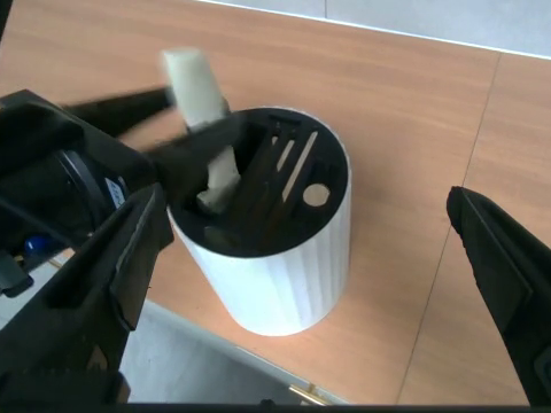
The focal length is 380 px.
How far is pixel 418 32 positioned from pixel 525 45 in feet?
0.542

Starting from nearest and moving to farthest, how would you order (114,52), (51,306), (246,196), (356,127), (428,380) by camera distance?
(51,306) < (246,196) < (428,380) < (356,127) < (114,52)

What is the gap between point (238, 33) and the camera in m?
0.727

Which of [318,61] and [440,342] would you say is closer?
[440,342]

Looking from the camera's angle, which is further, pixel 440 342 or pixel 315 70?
pixel 315 70

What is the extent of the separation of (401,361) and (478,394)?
77 millimetres

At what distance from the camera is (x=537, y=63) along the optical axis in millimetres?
572

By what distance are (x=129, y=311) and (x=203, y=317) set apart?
0.375 meters

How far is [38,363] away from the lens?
63 millimetres

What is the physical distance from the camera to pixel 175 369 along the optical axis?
1230 mm

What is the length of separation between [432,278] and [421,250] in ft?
0.116

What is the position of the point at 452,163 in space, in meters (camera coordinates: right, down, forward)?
(0.241, -0.059, 0.502)

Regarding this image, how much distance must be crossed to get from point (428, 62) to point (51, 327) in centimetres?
66.4

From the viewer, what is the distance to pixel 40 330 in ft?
0.227

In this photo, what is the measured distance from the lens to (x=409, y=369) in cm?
38.6

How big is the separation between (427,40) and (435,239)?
0.381 metres

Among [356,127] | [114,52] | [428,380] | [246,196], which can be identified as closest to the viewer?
[246,196]

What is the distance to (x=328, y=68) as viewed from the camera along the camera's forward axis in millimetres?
636

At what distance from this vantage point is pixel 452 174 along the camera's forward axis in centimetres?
49.3

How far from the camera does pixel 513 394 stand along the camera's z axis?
0.352 metres

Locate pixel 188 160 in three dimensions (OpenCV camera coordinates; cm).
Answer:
(-5.3, -2.8, 22.7)

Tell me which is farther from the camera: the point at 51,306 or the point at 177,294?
the point at 177,294

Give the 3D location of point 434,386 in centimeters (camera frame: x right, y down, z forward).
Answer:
(16.1, 18.3, 37.5)
